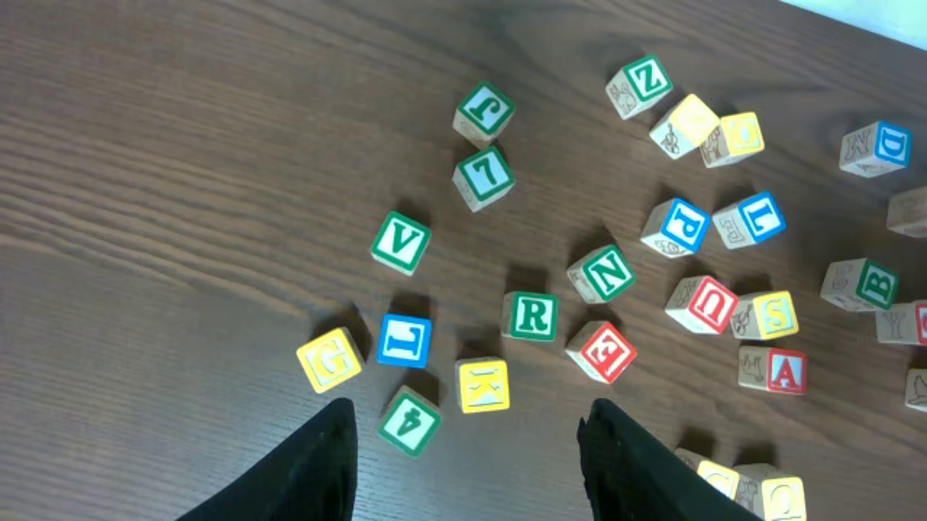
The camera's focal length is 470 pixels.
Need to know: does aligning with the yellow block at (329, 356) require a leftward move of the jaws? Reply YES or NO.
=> YES.
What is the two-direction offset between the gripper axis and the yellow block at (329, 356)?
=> 8.2 centimetres to the left and 10.4 centimetres down.
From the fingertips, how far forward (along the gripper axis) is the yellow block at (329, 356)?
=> Approx. 15.8 centimetres.
